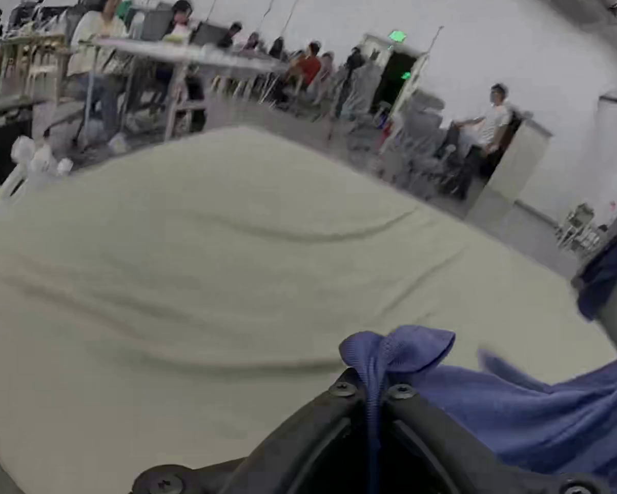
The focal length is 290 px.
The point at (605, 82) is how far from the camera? The range from the camera to the point at (605, 82) is 12 ft.
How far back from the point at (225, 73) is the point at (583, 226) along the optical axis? The extra depth of the point at (583, 226) over the point at (225, 73) is 10 ft.
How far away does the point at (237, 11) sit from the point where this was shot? From the viewpoint of this photo, the point at (237, 11) is 20 ft away.
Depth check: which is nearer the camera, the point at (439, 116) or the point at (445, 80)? Checking the point at (439, 116) against the point at (445, 80), the one with less depth is the point at (439, 116).
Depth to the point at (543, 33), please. From the look of it, the point at (543, 33) is 13 ft from the camera.
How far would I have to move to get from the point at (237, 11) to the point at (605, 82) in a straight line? Measured point to point, the point at (237, 11) and the point at (605, 82) are 32 ft apart.
